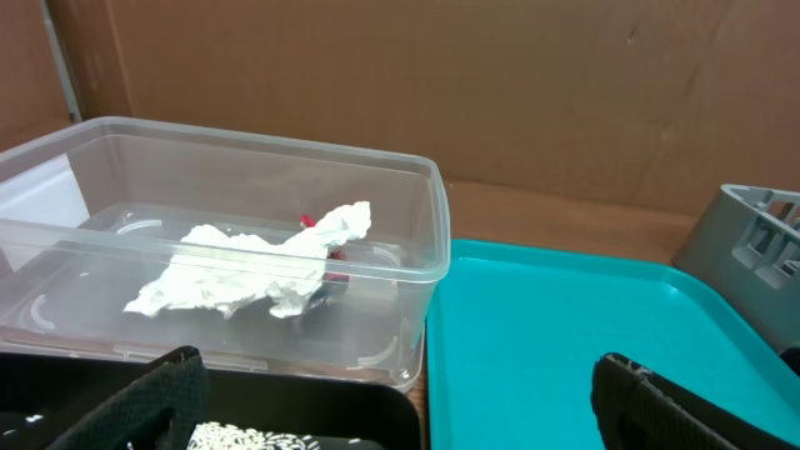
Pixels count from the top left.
Query: Looking down the gripper's axis, how far ahead of the tips is the napkin @ <250, 270>? [cm] Round it. Number only.
Result: 13
Query: What's the horizontal offset of the napkin @ <250, 270> from the tool tip in this view? [cm] Round it.
Result: left 9
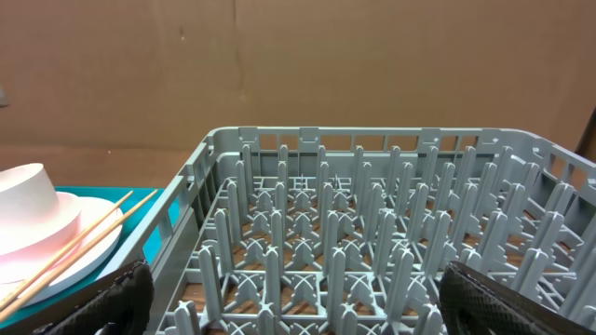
Query: Looking down the gripper's axis, how far ahead of the tips is the cup @ <22, 186>? [cm] Round it. Number only.
Result: 18
Query: What's the horizontal offset of the cup @ <22, 186> from the tool tip in this view? [cm] Round it.
Result: left 26
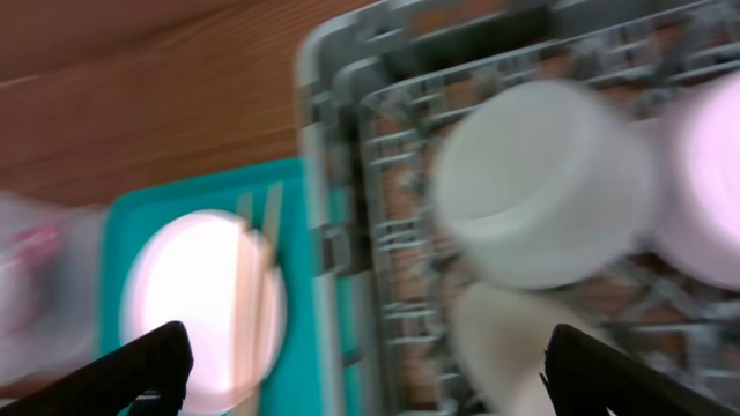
Query: Looking down the gripper's axis, how far ahead of the tips is the grey bowl @ <538, 184>? [cm] Round it. Number only.
Result: 8
Query: What's the horizontal offset of the grey bowl @ <538, 184> from the tool tip in this view? [cm] Round it.
Result: right 8
